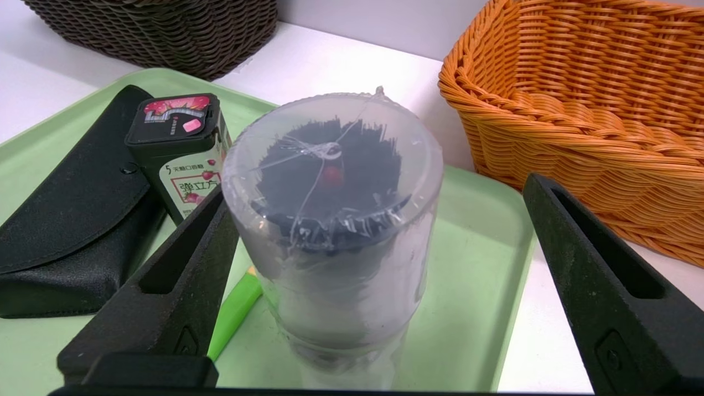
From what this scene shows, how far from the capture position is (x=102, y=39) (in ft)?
1.207

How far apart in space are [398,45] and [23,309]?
0.381m

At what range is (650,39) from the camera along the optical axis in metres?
0.271

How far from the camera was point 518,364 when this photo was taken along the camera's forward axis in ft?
0.595

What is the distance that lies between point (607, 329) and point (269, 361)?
0.507 ft

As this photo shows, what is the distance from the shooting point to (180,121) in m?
0.182

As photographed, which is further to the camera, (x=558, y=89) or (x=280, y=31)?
(x=280, y=31)

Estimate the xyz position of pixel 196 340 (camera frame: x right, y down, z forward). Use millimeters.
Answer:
(-34, 32, 79)

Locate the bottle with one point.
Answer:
(335, 219)

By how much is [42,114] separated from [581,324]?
42.9 cm

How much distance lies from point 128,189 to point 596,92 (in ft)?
1.190

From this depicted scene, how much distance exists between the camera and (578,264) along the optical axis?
0.085 m

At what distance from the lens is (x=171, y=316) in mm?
68

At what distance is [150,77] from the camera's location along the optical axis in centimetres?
34.5

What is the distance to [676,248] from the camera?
0.214 metres

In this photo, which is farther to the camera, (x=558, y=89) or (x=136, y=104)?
(x=558, y=89)

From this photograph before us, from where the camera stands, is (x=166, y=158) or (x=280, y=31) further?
(x=280, y=31)

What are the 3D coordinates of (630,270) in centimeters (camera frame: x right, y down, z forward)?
(6.2, 1.6, 7.9)
